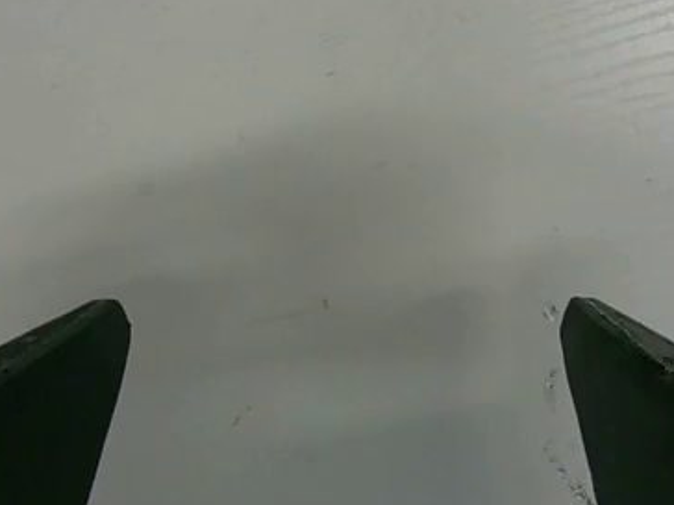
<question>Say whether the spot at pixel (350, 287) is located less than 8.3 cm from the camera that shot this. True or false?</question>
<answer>false</answer>
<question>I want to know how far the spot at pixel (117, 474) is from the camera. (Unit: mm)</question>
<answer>About 228 mm.</answer>
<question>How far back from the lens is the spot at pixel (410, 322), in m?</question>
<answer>Around 0.20 m.</answer>
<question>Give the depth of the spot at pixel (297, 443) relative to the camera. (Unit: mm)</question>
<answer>About 211 mm.</answer>
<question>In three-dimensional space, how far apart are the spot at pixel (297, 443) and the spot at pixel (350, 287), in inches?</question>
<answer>About 2 in.</answer>
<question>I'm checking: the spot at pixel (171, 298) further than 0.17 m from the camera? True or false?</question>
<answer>true</answer>
